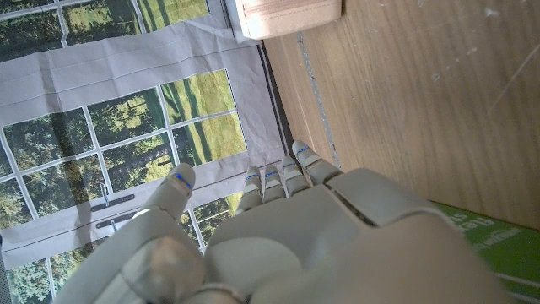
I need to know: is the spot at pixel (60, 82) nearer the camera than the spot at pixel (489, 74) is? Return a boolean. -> false
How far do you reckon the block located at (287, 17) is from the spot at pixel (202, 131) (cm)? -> 40.9
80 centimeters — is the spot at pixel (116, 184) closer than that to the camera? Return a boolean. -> true
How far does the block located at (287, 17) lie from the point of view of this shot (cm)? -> 17.6
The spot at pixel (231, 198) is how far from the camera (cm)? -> 54.1
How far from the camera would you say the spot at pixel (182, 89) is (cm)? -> 53.1
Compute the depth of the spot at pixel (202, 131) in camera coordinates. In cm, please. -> 52.9
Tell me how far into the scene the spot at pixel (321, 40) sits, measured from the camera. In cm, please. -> 25.3
